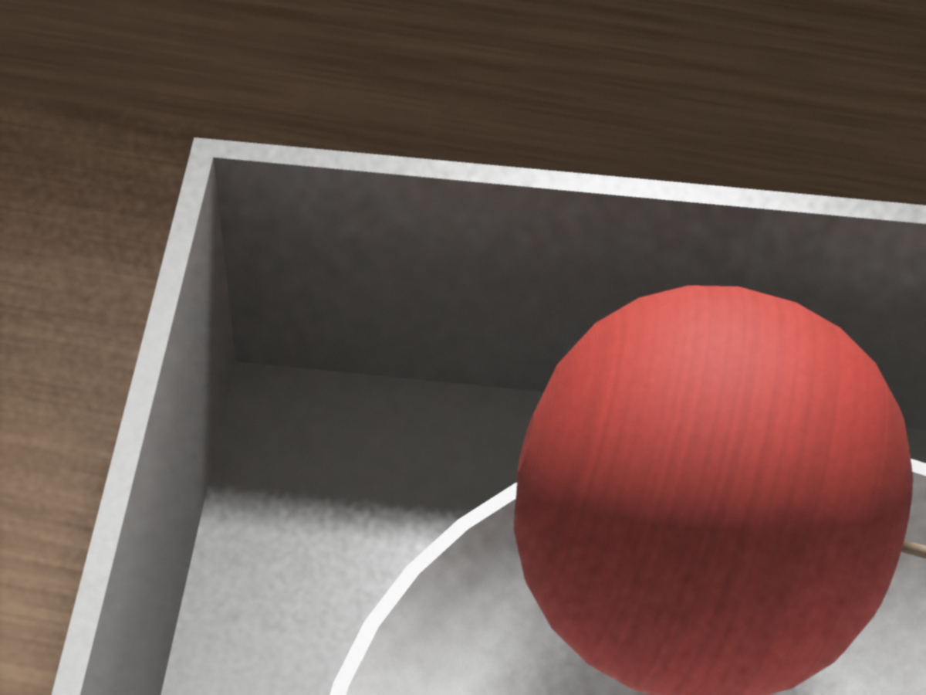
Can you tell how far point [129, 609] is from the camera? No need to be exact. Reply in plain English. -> Maybe 50 cm.
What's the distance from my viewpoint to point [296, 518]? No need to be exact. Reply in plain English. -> Point [296, 518] sits about 57 cm away.
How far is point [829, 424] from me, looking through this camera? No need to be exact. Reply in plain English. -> It's 46 cm away.
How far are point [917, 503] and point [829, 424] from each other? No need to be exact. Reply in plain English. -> Roughly 8 cm in a straight line.
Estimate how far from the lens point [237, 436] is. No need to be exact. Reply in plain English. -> Its depth is about 58 cm.
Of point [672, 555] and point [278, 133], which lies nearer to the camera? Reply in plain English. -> The nearer one is point [672, 555].
